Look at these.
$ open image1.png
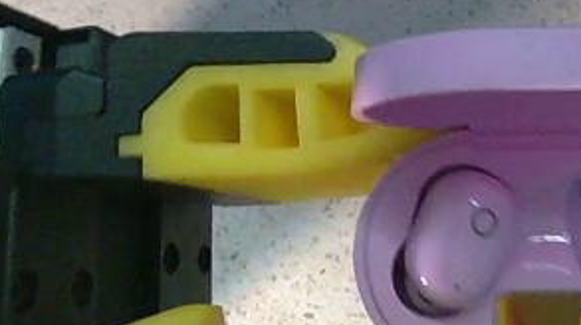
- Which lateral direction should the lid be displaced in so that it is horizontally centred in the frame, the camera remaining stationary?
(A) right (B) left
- B
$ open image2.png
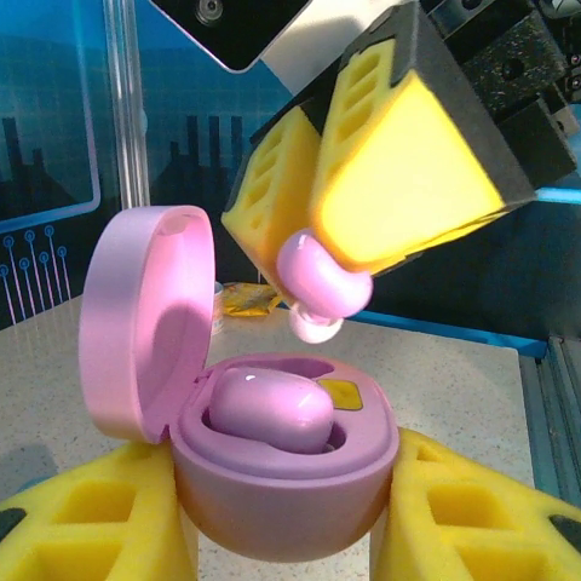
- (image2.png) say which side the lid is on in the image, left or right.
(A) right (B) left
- B
